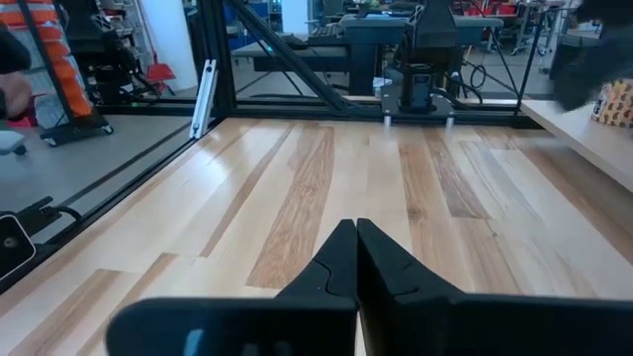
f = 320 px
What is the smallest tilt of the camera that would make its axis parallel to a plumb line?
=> 61°.
